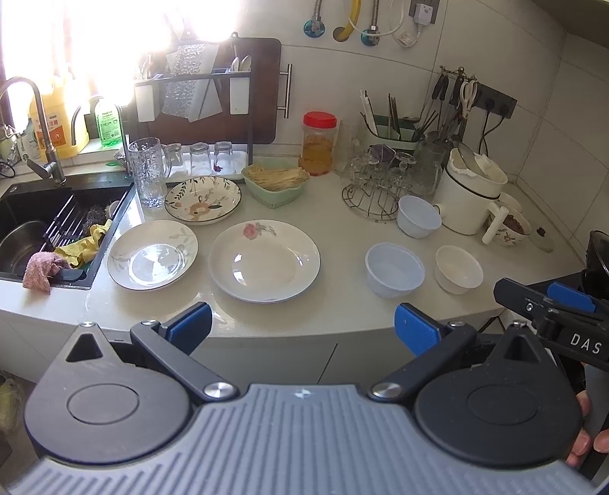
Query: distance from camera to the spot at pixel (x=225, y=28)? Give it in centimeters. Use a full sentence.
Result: Measured from the camera, the spot at pixel (x=225, y=28) is 57.5 centimeters away.
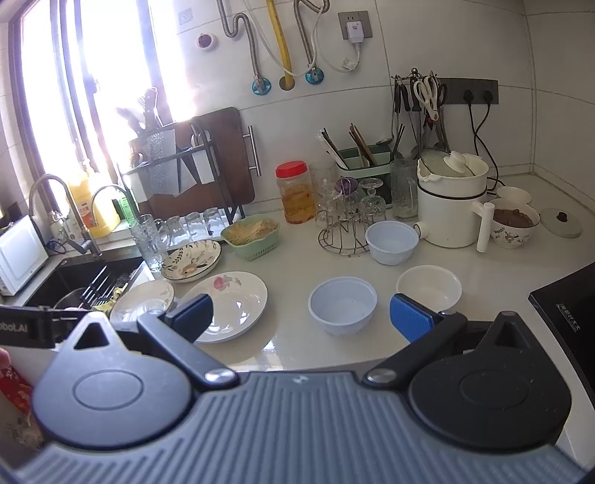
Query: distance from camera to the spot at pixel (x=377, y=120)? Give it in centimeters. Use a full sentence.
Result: Measured from the camera, the spot at pixel (x=377, y=120) is 76.1 centimeters away.
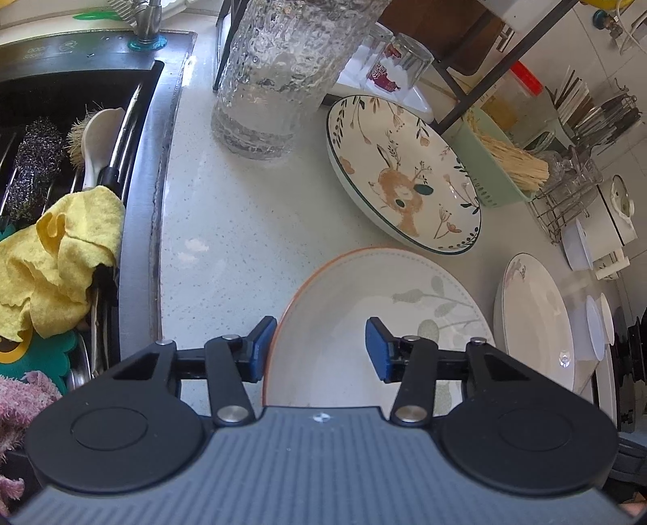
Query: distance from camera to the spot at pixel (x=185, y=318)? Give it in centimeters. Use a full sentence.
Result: Measured from the camera, the spot at pixel (x=185, y=318) is 15.2 centimeters away.
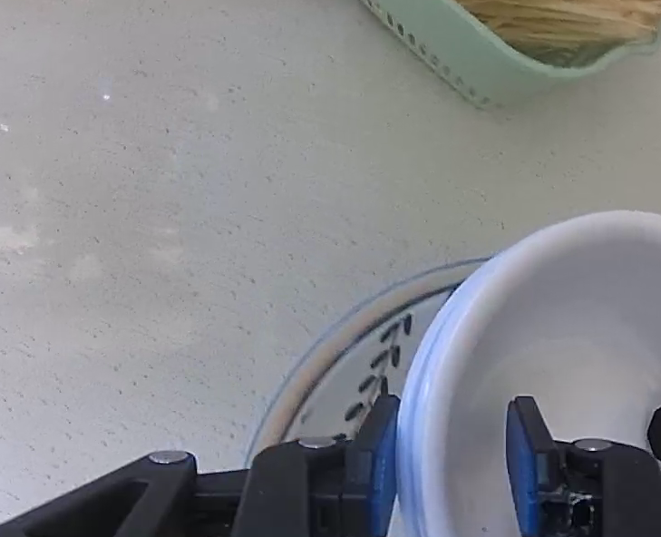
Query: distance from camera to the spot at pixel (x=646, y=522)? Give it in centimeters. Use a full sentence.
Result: Measured from the camera, the spot at pixel (x=646, y=522) is 7.3 centimeters away.
